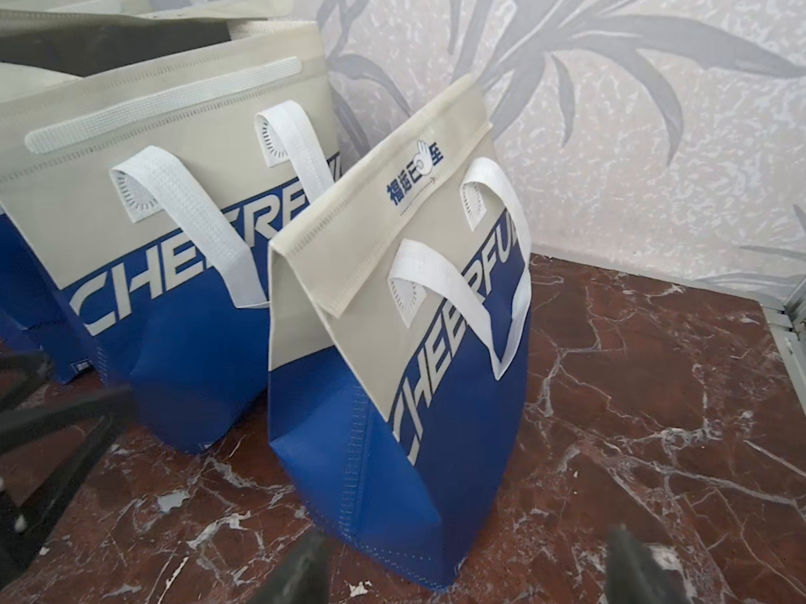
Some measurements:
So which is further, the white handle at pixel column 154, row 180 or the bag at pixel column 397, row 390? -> the white handle
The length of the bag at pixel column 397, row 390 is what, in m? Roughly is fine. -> approx. 0.26 m
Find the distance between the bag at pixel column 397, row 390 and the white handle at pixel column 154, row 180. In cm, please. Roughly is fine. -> approx. 18 cm
